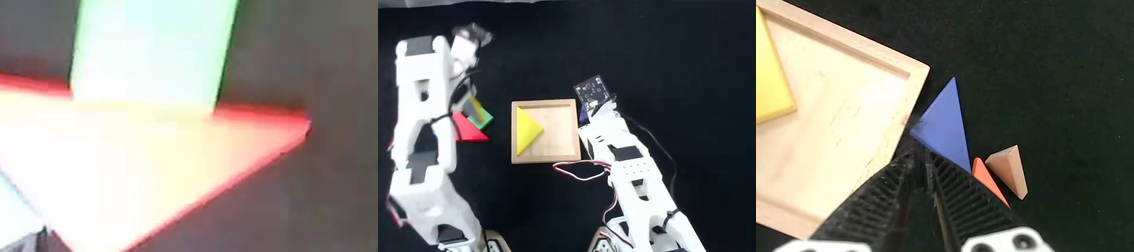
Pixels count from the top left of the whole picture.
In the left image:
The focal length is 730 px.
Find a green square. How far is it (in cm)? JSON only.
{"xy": [156, 23], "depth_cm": 16.3}
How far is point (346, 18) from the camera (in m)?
0.173
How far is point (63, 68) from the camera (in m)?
0.180
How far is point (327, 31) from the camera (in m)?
0.175
